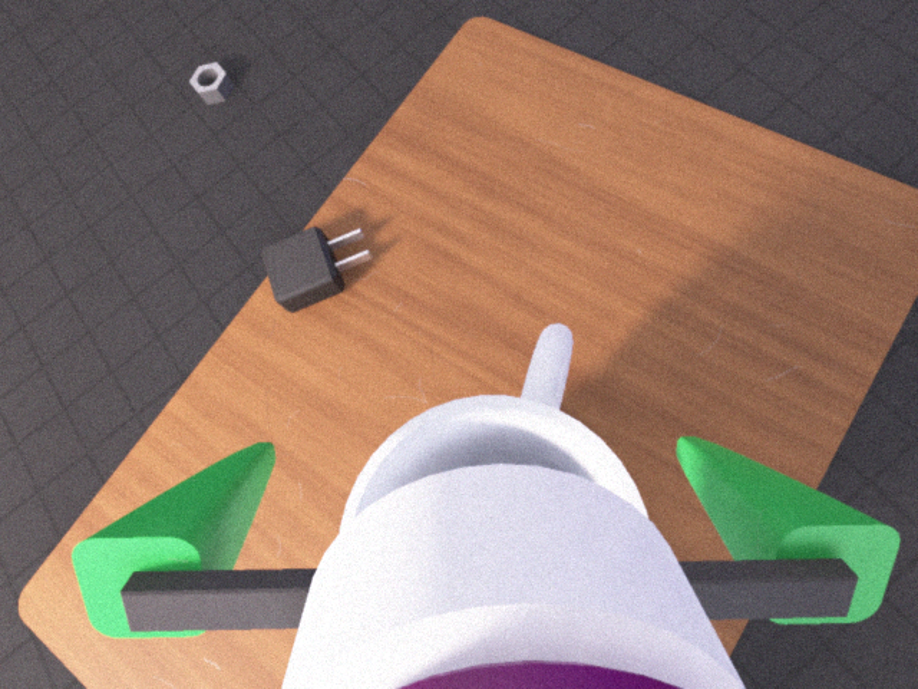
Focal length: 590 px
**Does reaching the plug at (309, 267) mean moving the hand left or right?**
Left

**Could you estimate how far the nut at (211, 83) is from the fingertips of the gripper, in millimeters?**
Approx. 303mm

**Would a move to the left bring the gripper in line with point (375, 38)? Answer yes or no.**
Yes

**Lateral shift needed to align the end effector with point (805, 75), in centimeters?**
Right by 17.1cm

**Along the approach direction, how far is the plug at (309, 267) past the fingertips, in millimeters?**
Approx. 135mm

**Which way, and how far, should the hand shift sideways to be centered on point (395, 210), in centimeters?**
Left by 3.3cm

